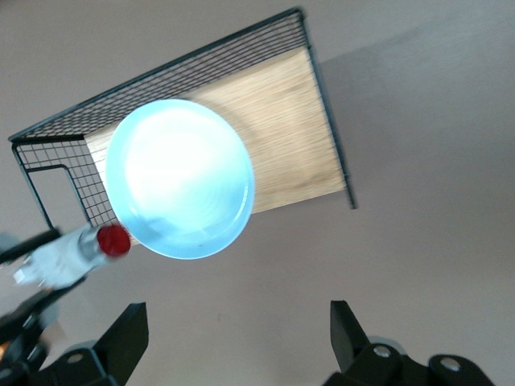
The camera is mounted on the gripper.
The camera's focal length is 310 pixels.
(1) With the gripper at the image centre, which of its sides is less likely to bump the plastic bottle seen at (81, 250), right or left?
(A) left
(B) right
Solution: (B) right
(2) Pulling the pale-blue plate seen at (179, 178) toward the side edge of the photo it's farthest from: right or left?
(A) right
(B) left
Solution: (A) right
